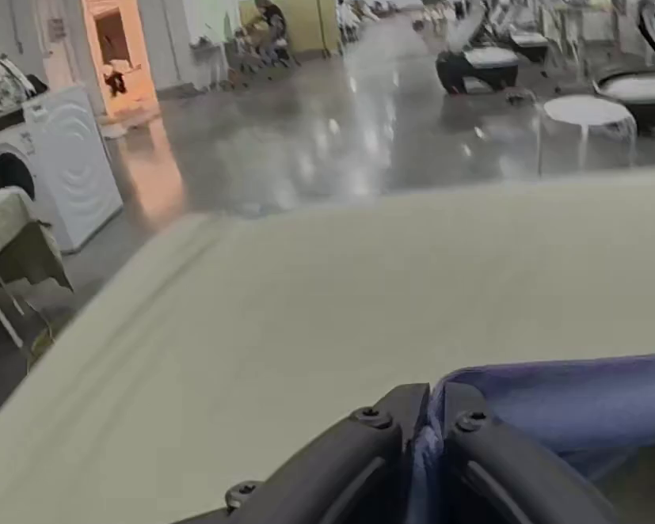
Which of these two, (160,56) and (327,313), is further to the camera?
(160,56)

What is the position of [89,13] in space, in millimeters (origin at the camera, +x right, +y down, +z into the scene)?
(-4305, -3910, 6300)

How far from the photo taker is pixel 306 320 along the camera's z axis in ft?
2.253

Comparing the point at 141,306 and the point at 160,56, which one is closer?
the point at 141,306

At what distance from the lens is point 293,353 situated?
0.630 m

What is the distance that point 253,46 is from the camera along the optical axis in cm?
669.4

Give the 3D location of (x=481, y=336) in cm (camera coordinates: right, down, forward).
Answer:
(19.9, 10.2, 56.6)

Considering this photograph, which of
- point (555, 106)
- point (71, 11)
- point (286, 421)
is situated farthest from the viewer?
point (71, 11)

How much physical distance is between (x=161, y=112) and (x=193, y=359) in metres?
6.269

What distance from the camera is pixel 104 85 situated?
6850 mm

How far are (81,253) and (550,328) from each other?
8.099 ft

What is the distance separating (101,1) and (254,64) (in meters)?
3.080

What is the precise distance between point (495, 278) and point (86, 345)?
2.336ft

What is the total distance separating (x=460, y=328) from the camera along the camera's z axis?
58.9 centimetres

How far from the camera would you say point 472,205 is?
889mm

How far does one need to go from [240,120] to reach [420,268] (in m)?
4.257

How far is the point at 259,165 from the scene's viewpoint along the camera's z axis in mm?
3188

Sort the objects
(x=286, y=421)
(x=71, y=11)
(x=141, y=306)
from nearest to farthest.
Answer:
(x=286, y=421)
(x=141, y=306)
(x=71, y=11)

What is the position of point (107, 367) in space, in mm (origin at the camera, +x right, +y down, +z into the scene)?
(-362, 177, 683)

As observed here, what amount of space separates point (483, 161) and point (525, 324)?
2028 millimetres

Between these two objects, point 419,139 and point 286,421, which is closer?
point 286,421

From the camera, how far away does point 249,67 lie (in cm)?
670.4

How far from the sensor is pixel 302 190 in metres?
2.592
